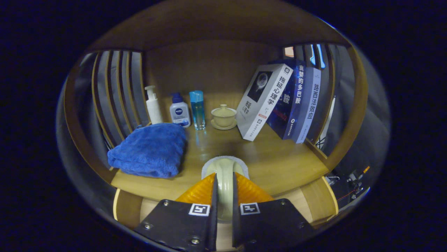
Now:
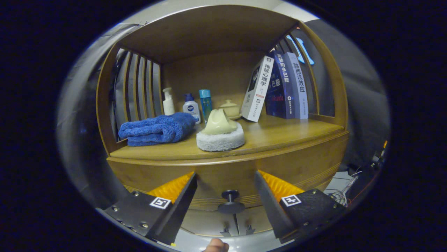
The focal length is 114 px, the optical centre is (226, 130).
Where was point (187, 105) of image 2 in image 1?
[175, 108]
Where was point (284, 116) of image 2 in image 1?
[281, 135]
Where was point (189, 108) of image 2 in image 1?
[177, 111]
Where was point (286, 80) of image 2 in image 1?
[297, 101]
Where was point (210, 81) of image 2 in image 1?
[203, 74]
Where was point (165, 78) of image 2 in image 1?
[147, 68]
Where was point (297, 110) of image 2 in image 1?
[296, 133]
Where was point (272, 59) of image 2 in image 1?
[291, 70]
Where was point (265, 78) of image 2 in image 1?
[275, 95]
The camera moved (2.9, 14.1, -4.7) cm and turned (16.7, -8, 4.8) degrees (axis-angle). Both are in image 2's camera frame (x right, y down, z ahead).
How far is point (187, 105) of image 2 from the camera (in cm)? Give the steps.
Match in image 1: (175, 108)
Lens distortion: too large to triangulate
Depth ~ 40.1 cm
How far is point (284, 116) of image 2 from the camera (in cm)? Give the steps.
Match in image 1: (281, 135)
Lens distortion: too large to triangulate
Depth ~ 32.3 cm
